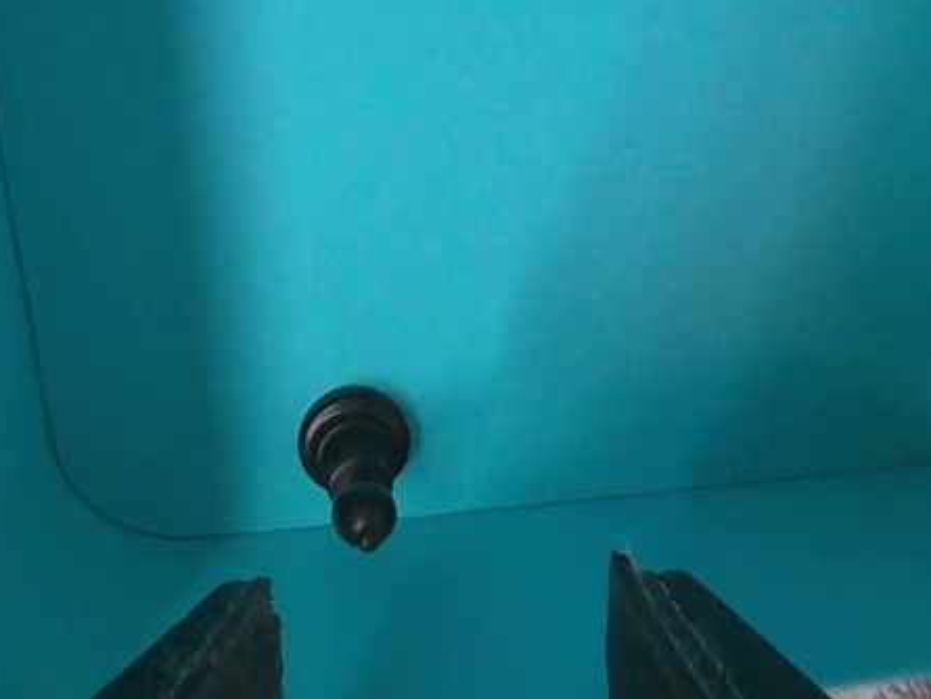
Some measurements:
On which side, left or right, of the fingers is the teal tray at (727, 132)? right
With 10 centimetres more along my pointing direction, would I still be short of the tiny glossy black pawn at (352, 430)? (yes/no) no
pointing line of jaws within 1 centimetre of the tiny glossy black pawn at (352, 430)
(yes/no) no
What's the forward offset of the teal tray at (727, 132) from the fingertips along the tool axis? roughly 3.2 inches
